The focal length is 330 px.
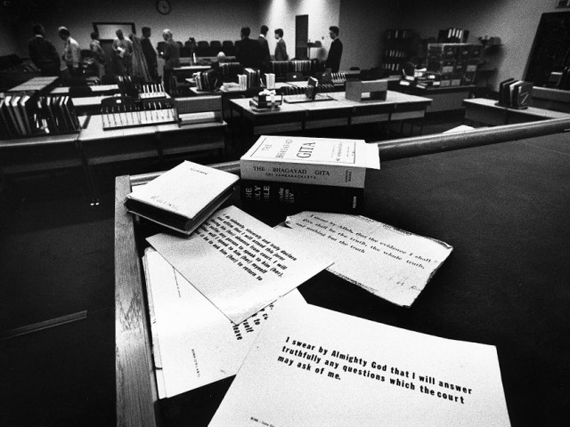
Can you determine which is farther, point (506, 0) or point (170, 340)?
point (506, 0)

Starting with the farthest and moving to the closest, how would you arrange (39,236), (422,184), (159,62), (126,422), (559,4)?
(159,62), (559,4), (39,236), (422,184), (126,422)

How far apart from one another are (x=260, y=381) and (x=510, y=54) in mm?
8425

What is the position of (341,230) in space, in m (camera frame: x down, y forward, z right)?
(0.04, 0.77, 0.13)

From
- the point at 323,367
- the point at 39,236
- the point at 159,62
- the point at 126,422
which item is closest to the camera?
the point at 126,422

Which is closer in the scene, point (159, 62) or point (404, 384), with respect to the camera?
point (404, 384)

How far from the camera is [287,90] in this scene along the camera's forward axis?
473 centimetres

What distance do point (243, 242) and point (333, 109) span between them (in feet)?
12.1

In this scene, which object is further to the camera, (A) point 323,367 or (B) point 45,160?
(B) point 45,160

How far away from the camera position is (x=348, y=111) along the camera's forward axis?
4.21m

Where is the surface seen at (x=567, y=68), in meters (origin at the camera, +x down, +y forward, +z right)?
(-1.89, 4.35, 3.67)

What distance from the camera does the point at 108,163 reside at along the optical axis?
3.20 meters

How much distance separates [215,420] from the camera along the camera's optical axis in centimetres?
39

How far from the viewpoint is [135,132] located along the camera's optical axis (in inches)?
122

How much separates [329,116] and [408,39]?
6.25 meters

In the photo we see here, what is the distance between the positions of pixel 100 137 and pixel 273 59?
9395mm

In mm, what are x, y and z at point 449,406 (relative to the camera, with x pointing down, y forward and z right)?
(233, 402, 198)

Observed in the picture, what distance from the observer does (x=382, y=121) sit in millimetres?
4516

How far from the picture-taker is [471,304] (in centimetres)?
57

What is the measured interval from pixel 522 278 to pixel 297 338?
458 mm

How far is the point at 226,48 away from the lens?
11.7 meters

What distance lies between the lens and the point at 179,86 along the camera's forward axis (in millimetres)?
6539

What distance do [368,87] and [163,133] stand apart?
8.41 ft
